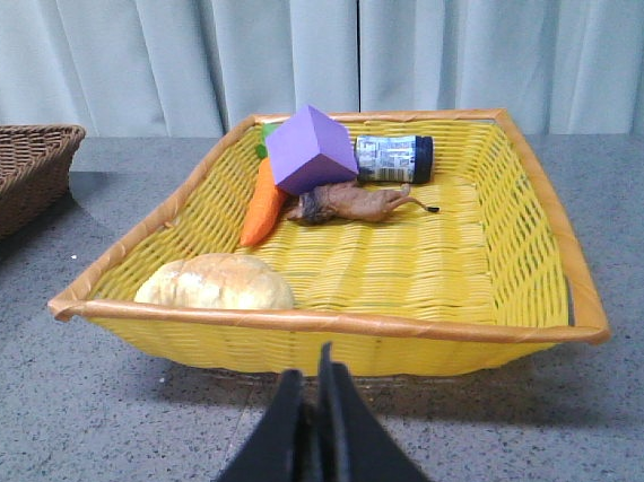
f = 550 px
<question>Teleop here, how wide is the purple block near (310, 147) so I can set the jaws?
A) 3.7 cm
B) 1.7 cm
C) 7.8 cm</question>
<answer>C</answer>
